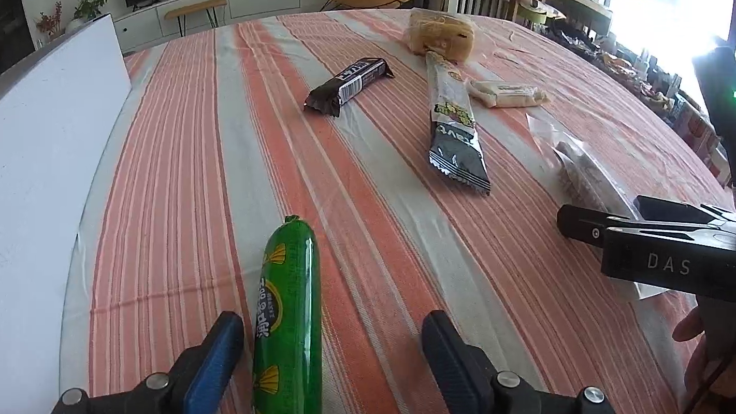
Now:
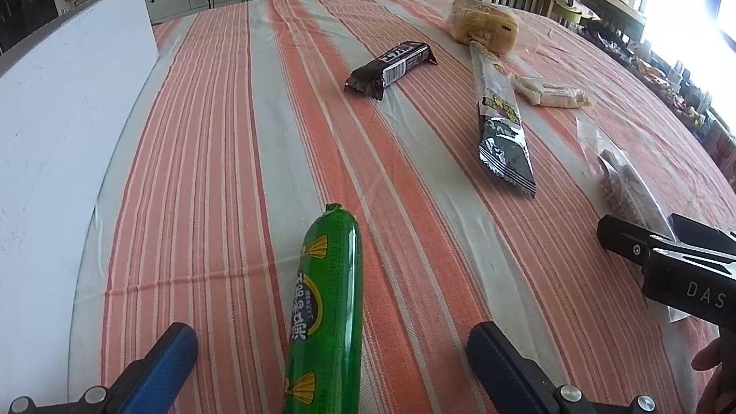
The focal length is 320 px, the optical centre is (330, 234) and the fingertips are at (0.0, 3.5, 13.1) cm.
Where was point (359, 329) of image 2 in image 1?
[318, 326]
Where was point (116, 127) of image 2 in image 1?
[94, 158]
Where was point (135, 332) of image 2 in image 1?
[119, 346]
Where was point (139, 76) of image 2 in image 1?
[113, 107]
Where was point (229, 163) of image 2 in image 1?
[198, 187]
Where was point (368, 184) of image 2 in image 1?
[326, 196]
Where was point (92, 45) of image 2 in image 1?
[69, 80]
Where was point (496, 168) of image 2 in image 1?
[449, 171]
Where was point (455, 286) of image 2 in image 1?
[411, 283]
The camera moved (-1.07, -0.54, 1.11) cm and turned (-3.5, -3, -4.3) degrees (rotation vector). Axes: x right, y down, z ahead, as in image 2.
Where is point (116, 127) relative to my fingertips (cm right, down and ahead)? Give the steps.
Same point in image 1: (94, 158)
Lens distortion: too large to triangulate
Depth by eye ≈ 18.8 cm
Right of the camera ≈ -15.8 cm
Down from the camera ≈ -7.9 cm
Offset = (right, down, depth) − fingertips = (-15.8, -7.9, 18.8) − (0.0, 3.5, 13.1) = (-15.8, -11.4, 5.7) cm
Between the fingers? no
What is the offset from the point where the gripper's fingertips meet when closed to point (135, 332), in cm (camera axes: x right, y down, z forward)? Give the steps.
Same point in image 1: (119, 346)
Lens distortion: too large to triangulate
Depth by eye ≈ 11.1 cm
Right of the camera ≈ -8.1 cm
Down from the camera ≈ 4.1 cm
Offset = (right, down, depth) − fingertips = (-8.1, 4.1, 11.1) − (0.0, 3.5, 13.1) = (-8.1, 0.6, -2.0) cm
Between the fingers? no
